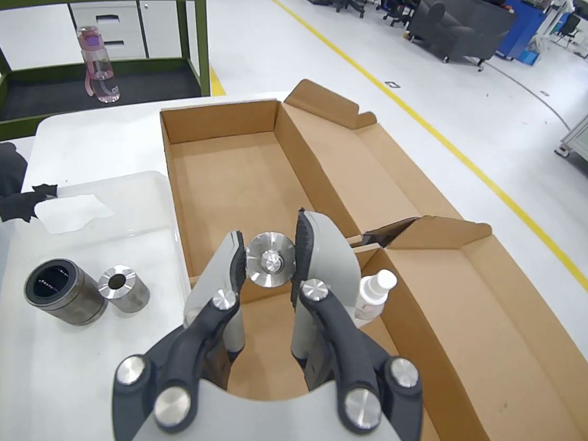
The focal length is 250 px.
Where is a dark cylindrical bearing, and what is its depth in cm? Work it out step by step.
Position in the image: (61, 291)
Opposite edges: (31, 272), (104, 310)
Apparent span = √((104 - 31)² + (310 - 272)²) = 82 px
Real span ≈ 8.3 cm
Distance = focal length × real span / apparent span = 250 × 8.3 / 82 = 25.3 cm
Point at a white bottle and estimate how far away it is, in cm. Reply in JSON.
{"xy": [373, 294], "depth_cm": 20.9}
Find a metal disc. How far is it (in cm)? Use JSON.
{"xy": [271, 264], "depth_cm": 12.2}
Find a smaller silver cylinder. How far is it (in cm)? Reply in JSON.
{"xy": [122, 288], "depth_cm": 26.6}
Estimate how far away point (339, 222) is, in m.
0.356
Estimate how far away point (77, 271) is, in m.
0.251
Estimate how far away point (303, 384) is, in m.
0.276
